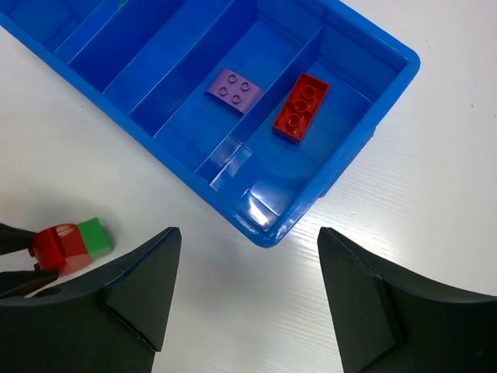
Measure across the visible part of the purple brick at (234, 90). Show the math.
Real size ≈ 3.1 cm
Edges: (227, 103), (243, 77)
Apparent size = √((243 - 227)² + (103 - 77)²) = 31 px
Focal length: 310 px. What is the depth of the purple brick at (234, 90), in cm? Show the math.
Distance from the camera = focal length × real size / apparent size = 310 × 3.1 / 31 = 31.0 cm
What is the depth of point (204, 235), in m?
0.313
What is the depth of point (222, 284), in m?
0.305
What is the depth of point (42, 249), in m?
0.263
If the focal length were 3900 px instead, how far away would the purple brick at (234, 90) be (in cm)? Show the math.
Distance from the camera = focal length × real size / apparent size = 3900 × 3.1 / 31 = 390.0 cm
